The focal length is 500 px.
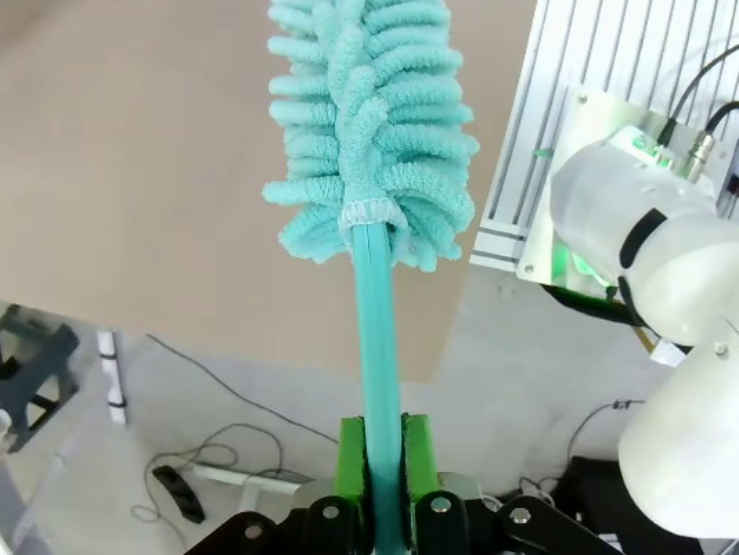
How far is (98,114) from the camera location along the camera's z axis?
0.39 m

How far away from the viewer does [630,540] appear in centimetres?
137.8

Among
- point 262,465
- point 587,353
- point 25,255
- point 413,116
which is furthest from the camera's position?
point 262,465

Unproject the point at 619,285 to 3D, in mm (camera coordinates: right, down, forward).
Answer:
(221, 5, 407)

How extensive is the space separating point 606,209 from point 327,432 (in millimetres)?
1490

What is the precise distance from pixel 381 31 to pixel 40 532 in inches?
132.70

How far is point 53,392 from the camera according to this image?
159.5 cm

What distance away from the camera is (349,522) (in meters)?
0.10

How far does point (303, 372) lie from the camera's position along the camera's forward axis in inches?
63.92

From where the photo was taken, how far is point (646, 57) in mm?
473

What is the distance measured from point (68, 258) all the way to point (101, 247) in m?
0.05

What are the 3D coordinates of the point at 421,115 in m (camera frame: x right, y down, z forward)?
(0.015, -0.046, 0.137)

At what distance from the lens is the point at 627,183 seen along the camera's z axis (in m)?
0.43

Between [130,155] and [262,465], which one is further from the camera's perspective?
[262,465]

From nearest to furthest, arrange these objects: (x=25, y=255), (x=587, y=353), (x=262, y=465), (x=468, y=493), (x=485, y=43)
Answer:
1. (x=468, y=493)
2. (x=485, y=43)
3. (x=25, y=255)
4. (x=587, y=353)
5. (x=262, y=465)

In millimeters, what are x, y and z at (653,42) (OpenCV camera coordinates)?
(324, -270, 465)

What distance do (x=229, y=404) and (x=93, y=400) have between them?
58.2cm

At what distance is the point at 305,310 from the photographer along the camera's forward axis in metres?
0.47

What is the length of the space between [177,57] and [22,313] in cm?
166.9

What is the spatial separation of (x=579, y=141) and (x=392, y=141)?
45.9 centimetres

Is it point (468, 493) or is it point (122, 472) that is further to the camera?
point (122, 472)

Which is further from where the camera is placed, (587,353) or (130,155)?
(587,353)

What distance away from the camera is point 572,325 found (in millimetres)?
1441
